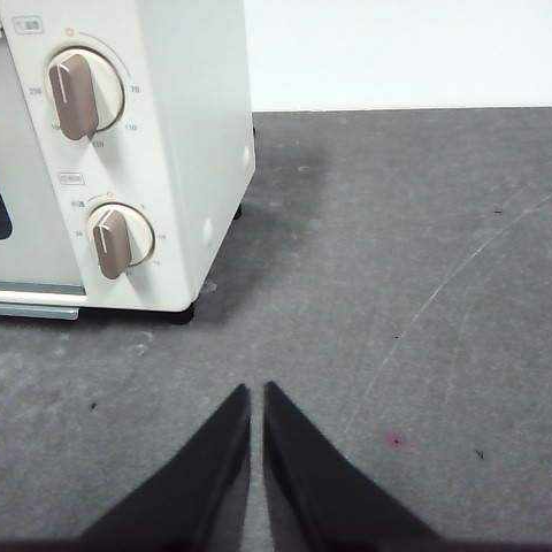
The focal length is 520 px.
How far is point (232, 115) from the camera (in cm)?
36.9
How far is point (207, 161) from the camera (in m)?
0.313
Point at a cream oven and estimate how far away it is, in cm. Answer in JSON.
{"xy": [67, 160], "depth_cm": 25.7}
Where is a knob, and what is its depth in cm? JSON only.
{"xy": [85, 86], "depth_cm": 22.5}
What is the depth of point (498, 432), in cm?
25.2
